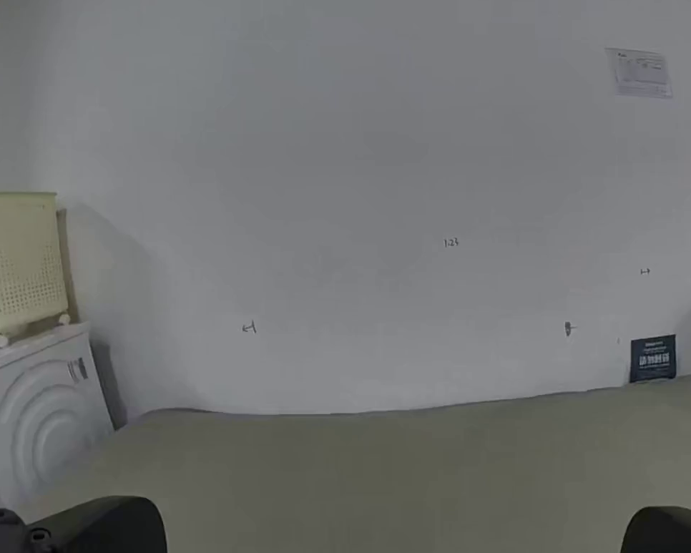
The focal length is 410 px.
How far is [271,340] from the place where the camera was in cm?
124.9

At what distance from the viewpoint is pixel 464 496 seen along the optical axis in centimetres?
65.5

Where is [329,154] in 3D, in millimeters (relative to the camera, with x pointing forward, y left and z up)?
(1160, 52, 358)

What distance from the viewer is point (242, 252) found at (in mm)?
1240

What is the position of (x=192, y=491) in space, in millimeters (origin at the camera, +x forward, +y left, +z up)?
(779, 354, -463)

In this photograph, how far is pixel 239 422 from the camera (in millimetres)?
1175

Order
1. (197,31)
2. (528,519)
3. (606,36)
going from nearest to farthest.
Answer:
(528,519) → (606,36) → (197,31)

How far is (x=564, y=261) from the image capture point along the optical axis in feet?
3.47

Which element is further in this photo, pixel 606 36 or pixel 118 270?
pixel 118 270

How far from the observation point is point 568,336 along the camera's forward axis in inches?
42.20

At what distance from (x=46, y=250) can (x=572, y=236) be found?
5.747ft

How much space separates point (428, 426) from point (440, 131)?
0.81 m

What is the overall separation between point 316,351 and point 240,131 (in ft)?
2.37

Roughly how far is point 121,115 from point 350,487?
4.639 ft

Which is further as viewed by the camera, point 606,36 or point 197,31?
point 197,31

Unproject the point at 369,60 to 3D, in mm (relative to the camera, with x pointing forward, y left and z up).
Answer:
(1108, -55, 645)

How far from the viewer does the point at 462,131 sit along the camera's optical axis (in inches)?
42.51

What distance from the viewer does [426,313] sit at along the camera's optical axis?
1148 millimetres

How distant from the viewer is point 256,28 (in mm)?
1160

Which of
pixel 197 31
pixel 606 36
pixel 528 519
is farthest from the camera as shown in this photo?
pixel 197 31

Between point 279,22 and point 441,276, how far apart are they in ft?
3.13

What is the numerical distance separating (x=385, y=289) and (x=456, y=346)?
0.27m

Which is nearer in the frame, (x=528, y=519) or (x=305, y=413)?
(x=528, y=519)
